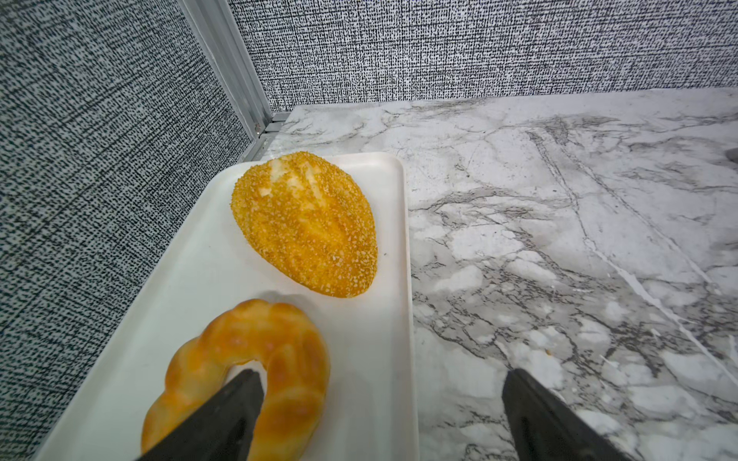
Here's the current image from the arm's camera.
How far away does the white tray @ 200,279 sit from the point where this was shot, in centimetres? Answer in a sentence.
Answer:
The camera sees the white tray @ 200,279 at a depth of 21.9 centimetres.
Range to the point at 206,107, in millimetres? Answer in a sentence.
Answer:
The distance between the lens and the point at 206,107 is 357 millimetres.
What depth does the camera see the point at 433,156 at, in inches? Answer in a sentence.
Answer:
Looking through the camera, the point at 433,156 is about 11.4 inches away.
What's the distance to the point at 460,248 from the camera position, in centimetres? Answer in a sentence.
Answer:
The z-distance from the camera to the point at 460,248 is 21.6 centimetres.
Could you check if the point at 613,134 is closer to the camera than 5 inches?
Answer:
No.
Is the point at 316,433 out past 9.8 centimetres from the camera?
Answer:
Yes.
